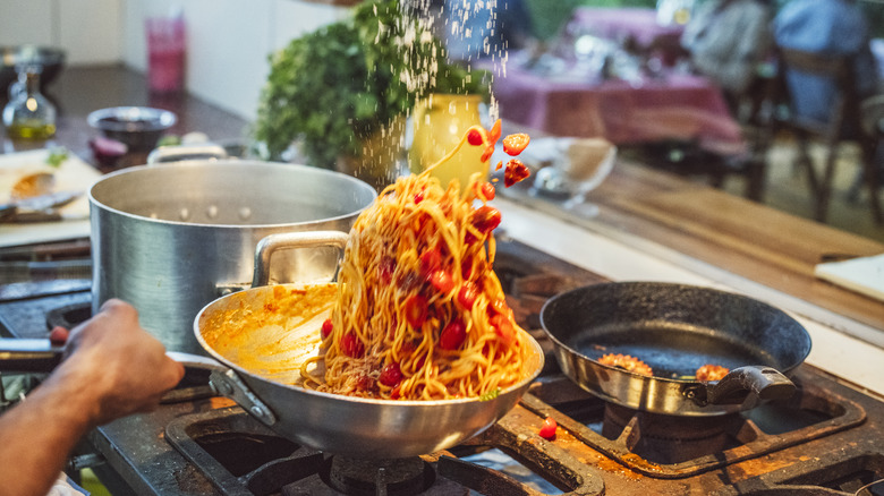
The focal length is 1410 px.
(1) camera to point <421, 204> distance pls
A. 211.0 centimeters B. 116.6 centimeters C. 381.7 centimeters
Solution: B.
(2) Please tell me the depth of the pan with spaghetti located at <382, 331> as seen from the camera.
A. 117.6 centimeters B. 170.4 centimeters
Solution: A.
(3) Who is nearer to the camera, the black skillet located at <674, 345> or the spaghetti located at <424, 293>?
A. the black skillet B. the spaghetti
Solution: B.
